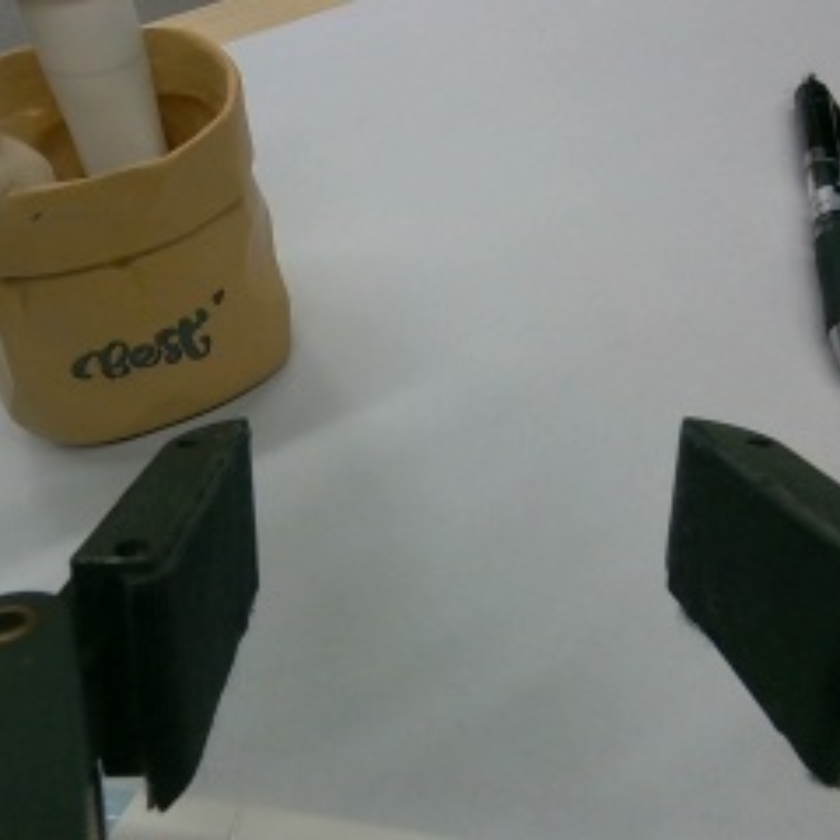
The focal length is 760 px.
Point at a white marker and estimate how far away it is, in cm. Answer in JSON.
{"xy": [110, 92], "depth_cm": 17.3}
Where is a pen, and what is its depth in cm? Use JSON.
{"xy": [827, 145], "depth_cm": 25.2}
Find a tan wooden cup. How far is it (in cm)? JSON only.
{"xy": [117, 274], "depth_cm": 16.2}
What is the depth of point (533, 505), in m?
0.186
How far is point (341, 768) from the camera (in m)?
0.151
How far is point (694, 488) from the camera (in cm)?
9.4
